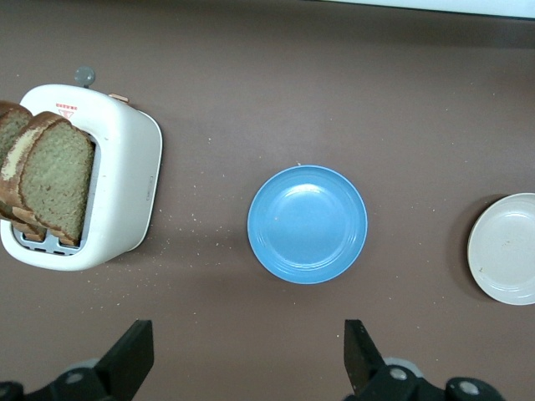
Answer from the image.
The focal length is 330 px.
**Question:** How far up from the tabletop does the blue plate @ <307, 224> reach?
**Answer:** 0.020 m.

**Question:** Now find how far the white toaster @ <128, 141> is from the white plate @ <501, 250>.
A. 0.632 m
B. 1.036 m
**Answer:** A. 0.632 m

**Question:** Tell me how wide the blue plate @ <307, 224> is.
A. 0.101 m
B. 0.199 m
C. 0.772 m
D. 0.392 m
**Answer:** B. 0.199 m

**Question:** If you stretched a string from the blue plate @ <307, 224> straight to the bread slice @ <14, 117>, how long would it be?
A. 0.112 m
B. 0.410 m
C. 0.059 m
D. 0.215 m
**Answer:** B. 0.410 m

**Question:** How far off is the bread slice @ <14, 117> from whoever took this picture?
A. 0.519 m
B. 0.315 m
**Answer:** B. 0.315 m

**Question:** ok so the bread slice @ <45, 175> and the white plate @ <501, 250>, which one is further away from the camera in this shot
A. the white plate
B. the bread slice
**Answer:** A. the white plate

